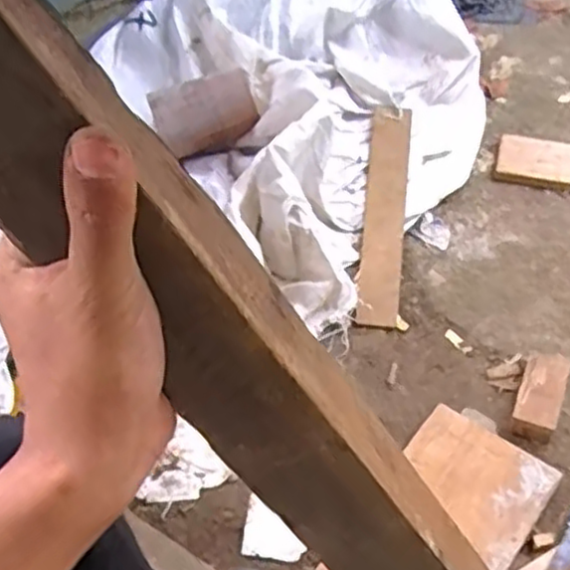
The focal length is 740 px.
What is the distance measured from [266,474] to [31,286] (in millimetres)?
134

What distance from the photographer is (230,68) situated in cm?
131.1

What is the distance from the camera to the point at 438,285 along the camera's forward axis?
1103 mm

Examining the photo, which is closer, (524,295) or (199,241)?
(199,241)

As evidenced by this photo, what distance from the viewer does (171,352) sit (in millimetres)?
280

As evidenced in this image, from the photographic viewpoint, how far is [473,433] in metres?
0.930

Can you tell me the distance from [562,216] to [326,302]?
1.404 feet

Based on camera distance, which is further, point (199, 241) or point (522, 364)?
point (522, 364)

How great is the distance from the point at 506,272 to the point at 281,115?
436 mm

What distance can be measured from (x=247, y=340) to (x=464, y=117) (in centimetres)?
114.4

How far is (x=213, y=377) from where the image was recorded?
0.288m

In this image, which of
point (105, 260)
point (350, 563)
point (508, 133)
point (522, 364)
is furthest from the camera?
point (508, 133)

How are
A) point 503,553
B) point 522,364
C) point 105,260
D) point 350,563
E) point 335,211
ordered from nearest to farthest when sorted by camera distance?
point 105,260
point 350,563
point 503,553
point 522,364
point 335,211

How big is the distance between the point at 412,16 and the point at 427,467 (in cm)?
83.4

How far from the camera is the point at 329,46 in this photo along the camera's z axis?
4.419 ft

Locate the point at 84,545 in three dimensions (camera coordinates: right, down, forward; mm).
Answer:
(-79, 102, 289)

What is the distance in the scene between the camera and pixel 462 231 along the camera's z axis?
1164 millimetres

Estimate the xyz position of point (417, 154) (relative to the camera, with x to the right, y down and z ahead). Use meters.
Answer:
(0.223, -0.219, 1.246)

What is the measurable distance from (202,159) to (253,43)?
0.747 ft

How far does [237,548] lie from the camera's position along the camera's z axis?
0.882 m

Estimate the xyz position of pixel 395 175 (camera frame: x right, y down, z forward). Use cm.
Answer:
(18.1, -17.9, 121.1)

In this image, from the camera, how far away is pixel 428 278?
111.2 cm

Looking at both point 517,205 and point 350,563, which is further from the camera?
point 517,205
